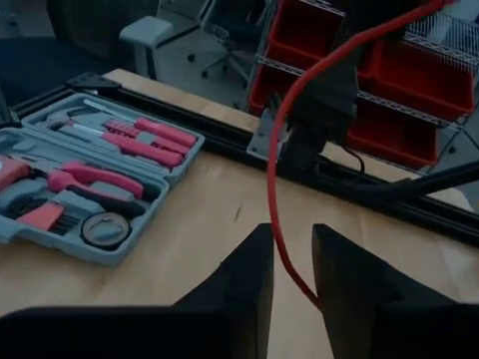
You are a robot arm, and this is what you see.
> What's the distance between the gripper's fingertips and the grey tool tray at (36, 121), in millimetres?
~426 mm
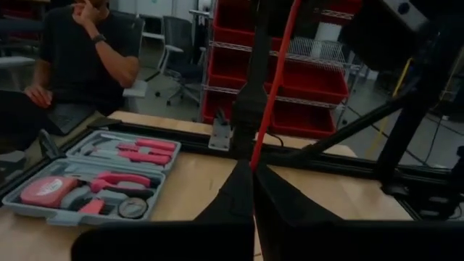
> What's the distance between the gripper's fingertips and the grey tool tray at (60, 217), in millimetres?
~335 mm
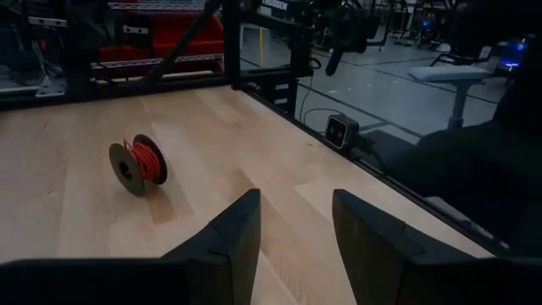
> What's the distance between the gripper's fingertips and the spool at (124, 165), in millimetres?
~288 mm
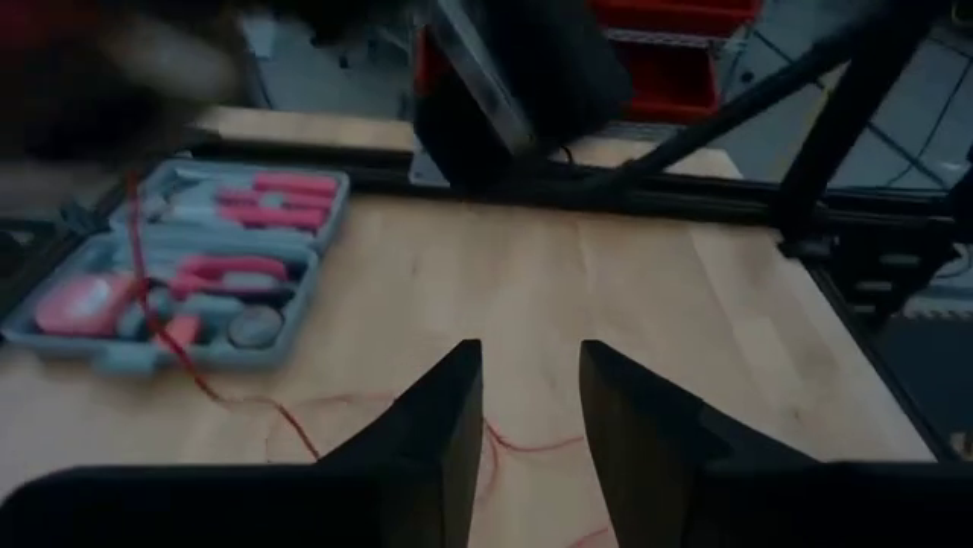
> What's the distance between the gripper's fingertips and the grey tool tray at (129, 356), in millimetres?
~362 mm
